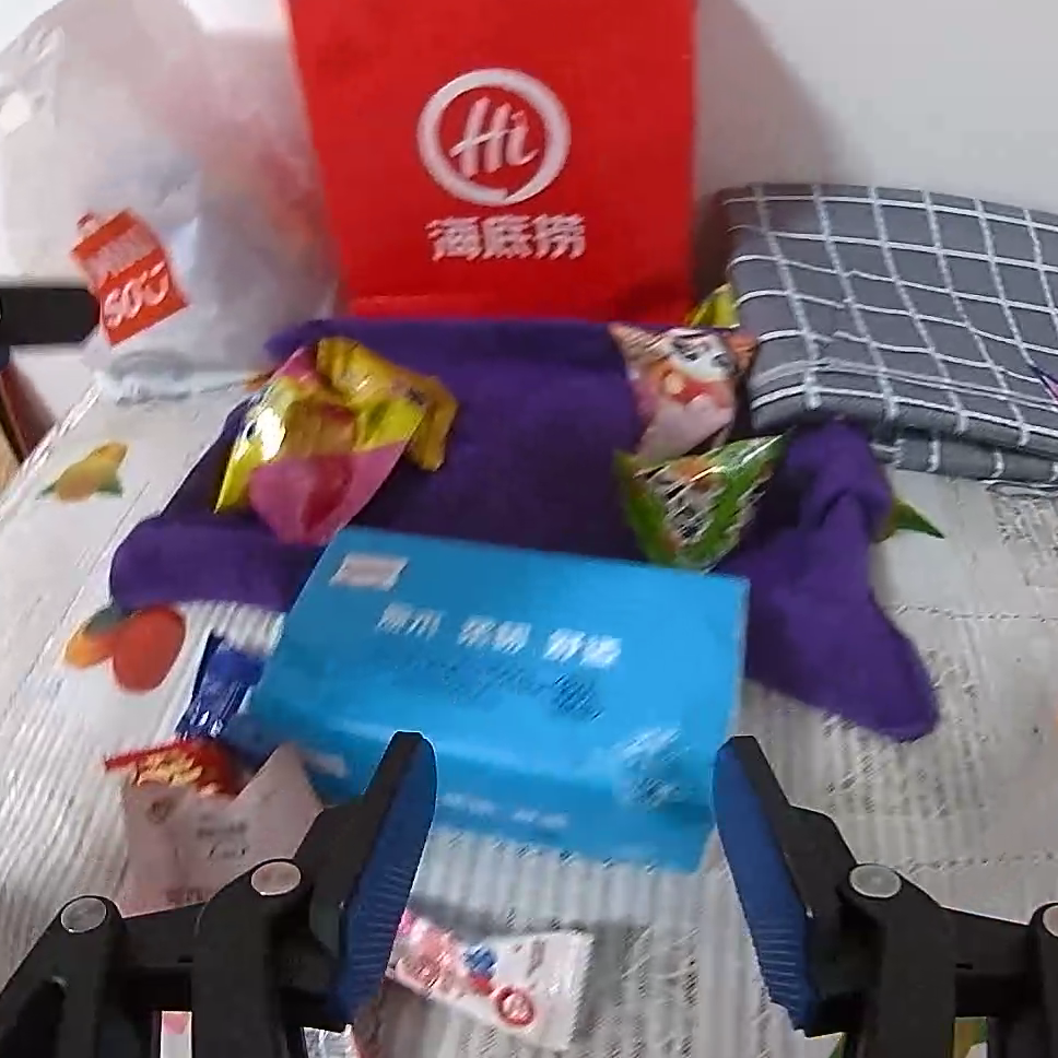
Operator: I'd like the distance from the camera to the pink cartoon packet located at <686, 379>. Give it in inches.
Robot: It's roughly 12.1 in from the lens.
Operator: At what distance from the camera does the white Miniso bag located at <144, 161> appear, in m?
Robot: Around 0.288 m.
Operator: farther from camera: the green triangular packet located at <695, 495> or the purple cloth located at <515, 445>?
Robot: It would be the purple cloth.
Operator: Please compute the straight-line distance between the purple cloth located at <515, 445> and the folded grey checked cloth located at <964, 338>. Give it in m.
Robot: They're about 0.281 m apart.
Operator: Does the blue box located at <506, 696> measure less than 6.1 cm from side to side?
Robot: nope
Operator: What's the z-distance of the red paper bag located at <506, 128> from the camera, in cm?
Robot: Roughly 31.0 cm from the viewpoint.
